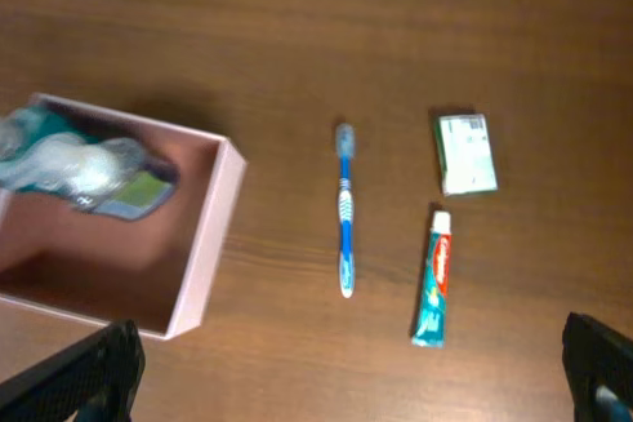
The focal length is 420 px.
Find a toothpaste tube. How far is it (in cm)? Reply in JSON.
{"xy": [429, 336], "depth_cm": 44.8}
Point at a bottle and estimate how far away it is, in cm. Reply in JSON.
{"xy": [43, 158], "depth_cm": 31.9}
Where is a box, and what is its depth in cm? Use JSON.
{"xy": [94, 269], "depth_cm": 46.4}
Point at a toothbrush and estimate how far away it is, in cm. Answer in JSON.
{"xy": [343, 129], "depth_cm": 47.6}
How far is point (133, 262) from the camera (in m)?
0.467
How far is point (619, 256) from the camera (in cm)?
47.9
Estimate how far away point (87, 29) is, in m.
0.514
